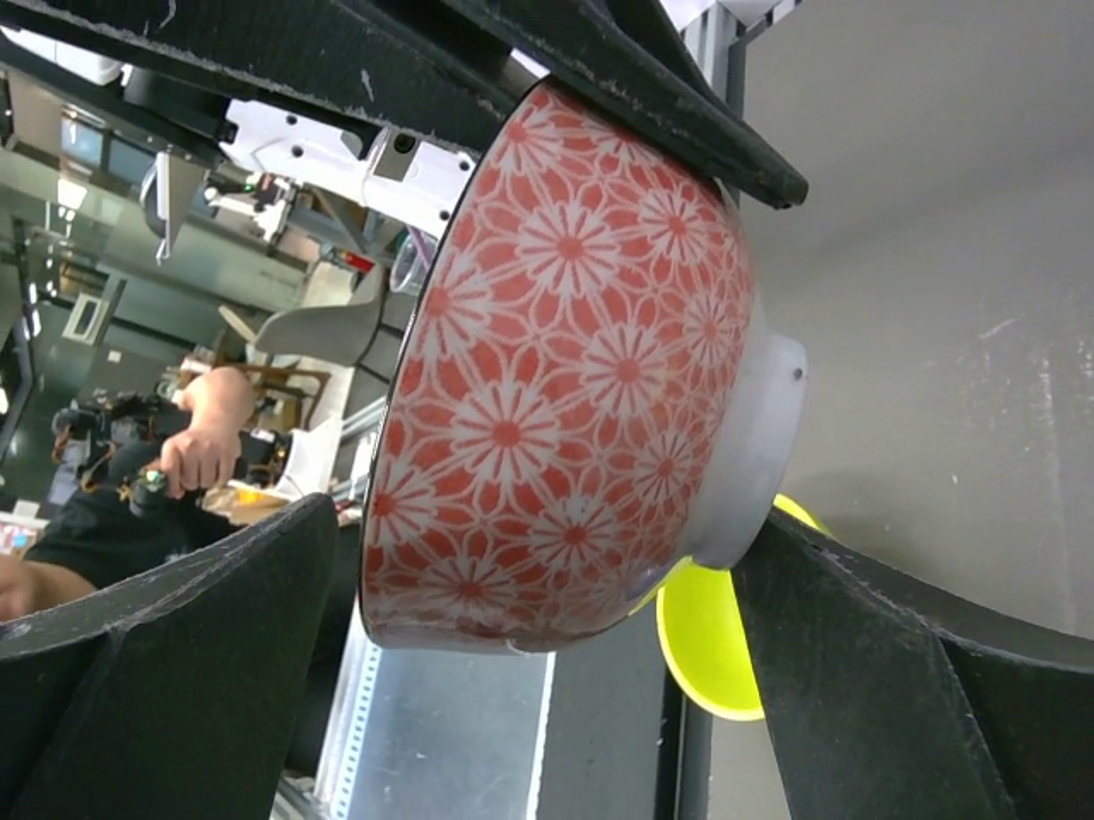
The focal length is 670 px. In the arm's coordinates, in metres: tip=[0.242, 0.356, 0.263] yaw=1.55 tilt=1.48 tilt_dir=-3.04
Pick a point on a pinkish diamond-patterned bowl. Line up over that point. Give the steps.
Pinkish diamond-patterned bowl: at (594, 409)
Going straight down, the gripper lands at: (1007, 653)
Gap right in the image ≈ 0.055 m, ignoring height (the point only appears left of the landing spot because of the viewpoint)
Gap up in the image ≈ -0.014 m, ignoring height (the point only appears above the landing spot because of the viewpoint)
Image right, in the arm's axes = (cos(yaw), sin(yaw)) = (cos(1.55), sin(1.55)) = (0.021, 1.000)
Image up, in the arm's axes = (-sin(yaw), cos(yaw)) = (-1.000, 0.021)
Move = gap right · image right + gap up · image up = 0.055 · (0.021, 1.000) + (-0.014) · (-1.000, 0.021) = (0.015, 0.055) m
Goal = tip + move = (0.242, 0.356) + (0.015, 0.055) = (0.257, 0.411) m
Length of the move = √(0.015² + 0.055²) = 0.057 m
Already lined up (within 0.02 m)? 0.057 ≥ 0.02, so no
